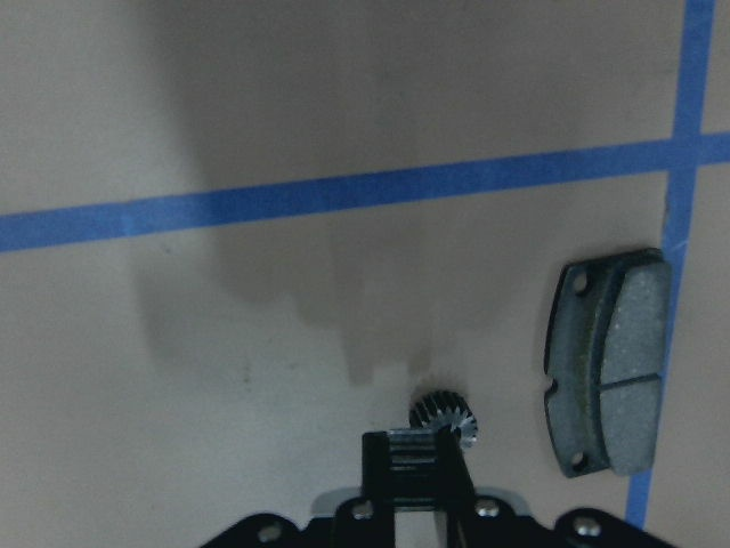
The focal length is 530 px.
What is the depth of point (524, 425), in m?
0.20
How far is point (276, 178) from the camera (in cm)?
14.7
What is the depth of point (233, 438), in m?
0.17
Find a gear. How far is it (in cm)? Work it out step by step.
Location: (439, 410)
Edges: (417, 402), (477, 429)
Size in the image = √((477 − 417)² + (429 − 402)²) = 66 px
Real size ≈ 2.3 cm
Depth = focal length × real size ÷ size in the image = 530 × 2.3 ÷ 66 = 18.5 cm
